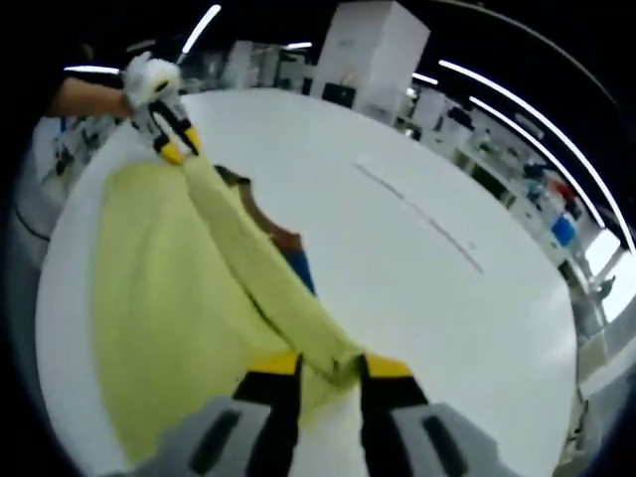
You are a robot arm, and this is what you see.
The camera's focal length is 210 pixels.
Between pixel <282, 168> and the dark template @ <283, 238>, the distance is 6.1 inches.
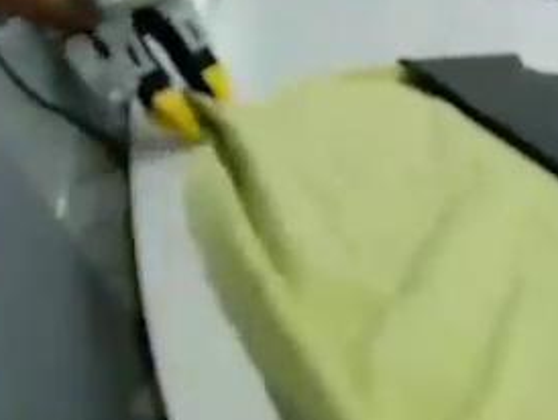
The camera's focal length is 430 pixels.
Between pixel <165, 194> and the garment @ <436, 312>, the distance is 7.4 inches.
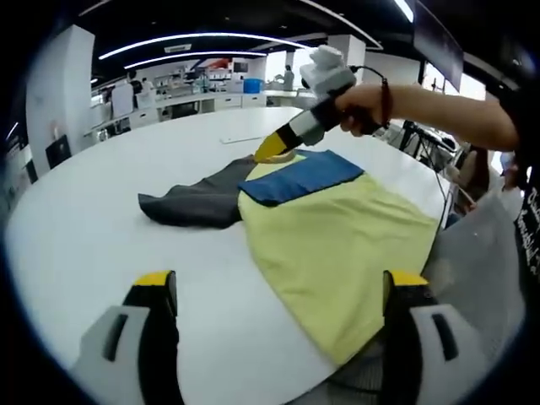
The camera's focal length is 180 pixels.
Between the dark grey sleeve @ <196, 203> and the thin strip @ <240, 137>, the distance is 14.9 inches.
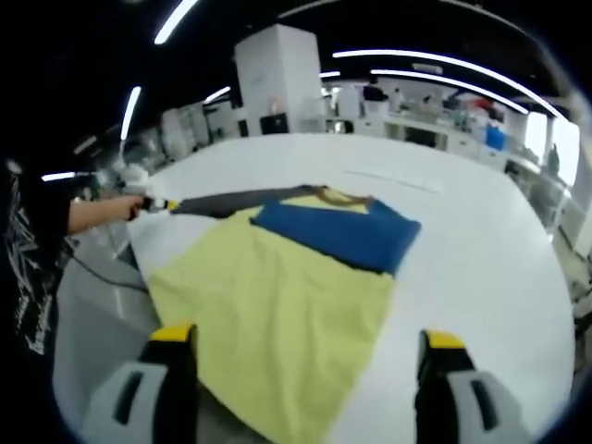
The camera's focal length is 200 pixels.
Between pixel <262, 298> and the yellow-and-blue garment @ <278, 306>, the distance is 1.1 inches.
